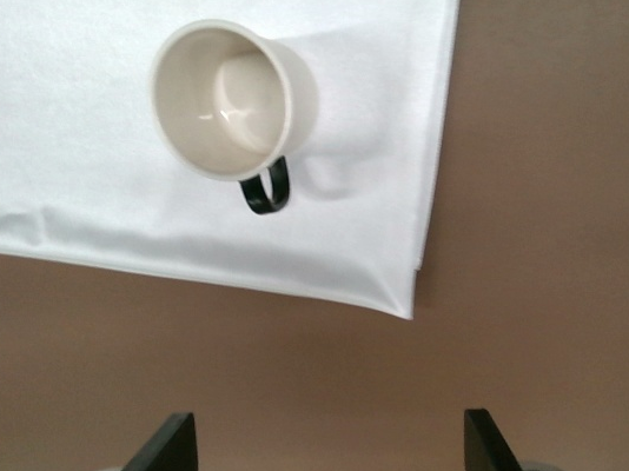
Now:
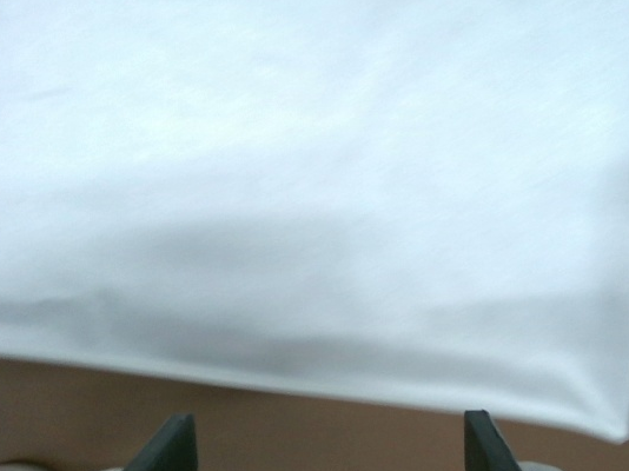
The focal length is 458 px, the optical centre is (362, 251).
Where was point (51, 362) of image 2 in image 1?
[22, 256]
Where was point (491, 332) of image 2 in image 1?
[303, 235]
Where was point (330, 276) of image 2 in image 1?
[185, 194]
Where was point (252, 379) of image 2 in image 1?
[145, 268]
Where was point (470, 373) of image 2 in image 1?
[291, 266]
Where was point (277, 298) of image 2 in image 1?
[153, 211]
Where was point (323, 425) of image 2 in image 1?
[199, 301]
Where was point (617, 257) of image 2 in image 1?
[392, 176]
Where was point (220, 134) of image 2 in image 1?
[97, 92]
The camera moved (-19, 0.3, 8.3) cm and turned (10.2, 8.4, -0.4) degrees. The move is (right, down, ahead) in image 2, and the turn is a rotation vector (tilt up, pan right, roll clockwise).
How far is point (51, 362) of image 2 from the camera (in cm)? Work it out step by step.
Same point in image 1: (22, 256)
Lens distortion: small
With the camera's turn undone = (22, 256) rotated by (-10.2, -8.4, 0.4) degrees = (-105, 342)
Parallax in x = -105 − 51 = -156 px
Pixels from centre = -105 − 362 = -467 px
Depth = (focal length × move right − pixels from centre × move ahead) / parallax = (458 × (-19) − (-467) × 8.3) / (-156) = (-8702 − (-3876.1)) / (-156) = -4825.9 / (-156) = 30.9 cm
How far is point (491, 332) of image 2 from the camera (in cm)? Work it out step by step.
Same point in image 1: (303, 235)
Lens distortion: small
With the camera's turn undone = (303, 235) rotated by (-10.2, -8.4, 0.4) degrees = (232, 317)
Parallax in x = 232 − 491 = -259 px
Pixels from centre = 232 − 362 = -130 px
Depth = (focal length × move right − pixels from centre × move ahead) / parallax = (458 × (-19) − (-130) × 8.3) / (-259) = (-8702 − (-1079)) / (-259) = -7623 / (-259) = 29.4 cm
